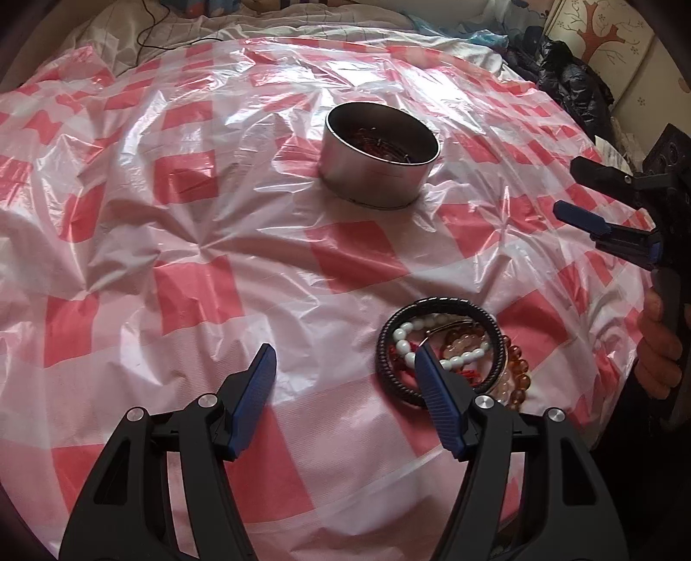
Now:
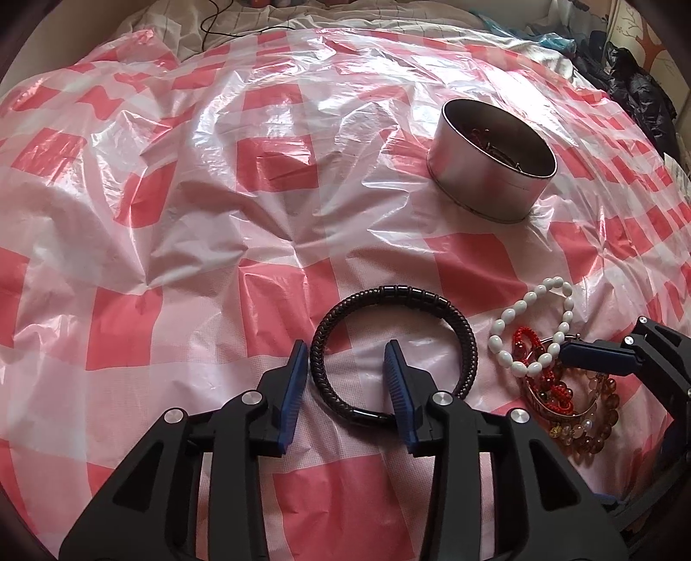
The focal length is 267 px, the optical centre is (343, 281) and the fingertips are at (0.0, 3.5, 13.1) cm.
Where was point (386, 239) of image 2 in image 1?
[272, 234]
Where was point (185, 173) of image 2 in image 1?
[112, 192]
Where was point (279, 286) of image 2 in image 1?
[187, 280]
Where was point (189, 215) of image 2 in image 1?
[116, 229]
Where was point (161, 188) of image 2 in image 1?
[94, 206]
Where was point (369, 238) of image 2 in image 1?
[257, 235]
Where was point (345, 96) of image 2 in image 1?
[251, 108]
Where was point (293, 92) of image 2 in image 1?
[206, 109]
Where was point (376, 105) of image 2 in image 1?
[276, 115]
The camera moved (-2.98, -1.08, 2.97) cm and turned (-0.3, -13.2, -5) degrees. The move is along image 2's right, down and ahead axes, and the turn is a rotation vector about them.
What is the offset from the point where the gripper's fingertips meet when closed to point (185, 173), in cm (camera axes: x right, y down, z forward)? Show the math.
Same point in image 1: (112, 192)
Lens distortion: too large to triangulate
Depth ≈ 15.2 cm
Right of the camera ≈ -11.1 cm
Down from the camera ≈ -7.6 cm
From the fingertips = (right, down, depth) - fingertips = (-11.1, -7.6, 15.2) - (0.0, 3.5, 13.1) = (-11.1, -11.1, 2.1) cm
If I closed now, would that point be between the fingertips? no
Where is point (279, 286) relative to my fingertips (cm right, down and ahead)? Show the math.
Same point in image 1: (187, 280)
Lens distortion: too large to triangulate
Depth ≈ 13.5 cm
Right of the camera = (x - centre x) * depth / focal length = (279 - 343) * 13.5 / 267 = -3.2 cm
Down from the camera = (y - centre y) * depth / focal length = (286 - 281) * 13.5 / 267 = 0.3 cm
From the fingertips = (right, down, depth) - fingertips = (-3.2, 0.3, 13.5) - (0.0, 3.5, 13.1) = (-3.2, -3.2, 0.4) cm
If I closed now, would that point be between the fingertips? no
